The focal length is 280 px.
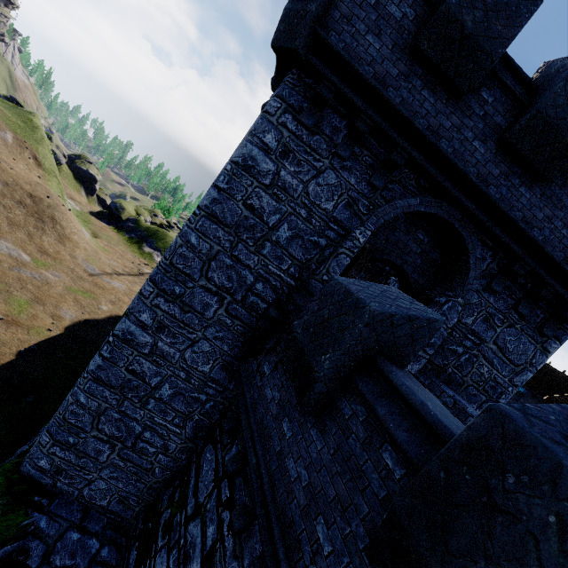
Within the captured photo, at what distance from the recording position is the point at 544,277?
22.1ft

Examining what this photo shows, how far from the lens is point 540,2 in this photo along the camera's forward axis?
4945 millimetres

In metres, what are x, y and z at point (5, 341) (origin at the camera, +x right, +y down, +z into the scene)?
(-12.26, 2.52, 12.52)

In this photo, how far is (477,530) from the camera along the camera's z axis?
1912 millimetres

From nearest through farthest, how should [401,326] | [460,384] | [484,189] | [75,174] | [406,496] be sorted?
[406,496] → [401,326] → [484,189] → [460,384] → [75,174]

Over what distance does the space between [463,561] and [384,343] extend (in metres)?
2.33

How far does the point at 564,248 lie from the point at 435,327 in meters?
5.08

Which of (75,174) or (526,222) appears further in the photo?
(75,174)

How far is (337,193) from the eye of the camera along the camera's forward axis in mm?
6402

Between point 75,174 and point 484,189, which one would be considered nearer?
point 484,189

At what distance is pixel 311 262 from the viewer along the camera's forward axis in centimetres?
671

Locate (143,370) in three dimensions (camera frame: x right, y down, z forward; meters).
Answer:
(-3.49, 2.14, 7.04)

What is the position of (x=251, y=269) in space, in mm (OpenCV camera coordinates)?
(-759, -343, 6656)

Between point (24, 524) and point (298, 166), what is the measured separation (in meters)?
10.7

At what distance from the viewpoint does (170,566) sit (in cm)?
581

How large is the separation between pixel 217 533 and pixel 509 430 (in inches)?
220

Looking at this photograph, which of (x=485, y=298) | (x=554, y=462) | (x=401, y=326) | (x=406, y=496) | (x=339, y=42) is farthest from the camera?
(x=485, y=298)

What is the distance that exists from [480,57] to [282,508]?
26.5 feet

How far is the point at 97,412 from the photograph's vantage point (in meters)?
7.21

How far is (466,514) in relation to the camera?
2.00 meters

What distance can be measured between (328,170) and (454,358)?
5.84m

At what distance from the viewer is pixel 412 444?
2955 millimetres

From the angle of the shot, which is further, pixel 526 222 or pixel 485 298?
pixel 485 298
